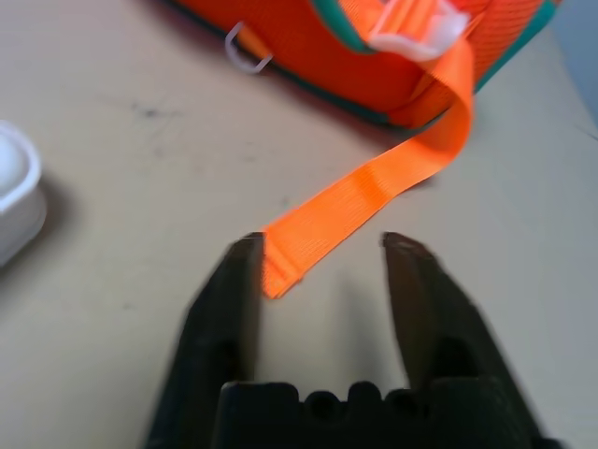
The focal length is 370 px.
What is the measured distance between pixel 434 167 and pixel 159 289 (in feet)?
0.547

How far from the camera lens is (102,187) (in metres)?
0.136

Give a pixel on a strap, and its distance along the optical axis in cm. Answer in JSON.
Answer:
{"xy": [360, 202], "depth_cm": 19.0}

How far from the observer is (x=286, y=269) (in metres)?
0.150

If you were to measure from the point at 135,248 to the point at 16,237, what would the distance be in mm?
34

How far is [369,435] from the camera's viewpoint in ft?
0.192

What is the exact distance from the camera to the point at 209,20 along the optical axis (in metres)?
0.209

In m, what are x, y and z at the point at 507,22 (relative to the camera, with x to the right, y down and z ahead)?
(0.105, -0.099, 0.179)

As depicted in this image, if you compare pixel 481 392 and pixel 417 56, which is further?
pixel 417 56

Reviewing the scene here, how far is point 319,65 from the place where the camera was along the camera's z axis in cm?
20.1

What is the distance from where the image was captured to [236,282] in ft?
0.300

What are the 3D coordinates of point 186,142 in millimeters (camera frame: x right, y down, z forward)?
(-48, -36, 163)

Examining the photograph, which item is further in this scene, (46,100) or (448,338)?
(46,100)

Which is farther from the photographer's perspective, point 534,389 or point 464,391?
point 534,389

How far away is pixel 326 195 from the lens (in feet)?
0.596

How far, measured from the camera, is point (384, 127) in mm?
244

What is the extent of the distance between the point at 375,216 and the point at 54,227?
0.465 feet

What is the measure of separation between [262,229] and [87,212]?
65 mm
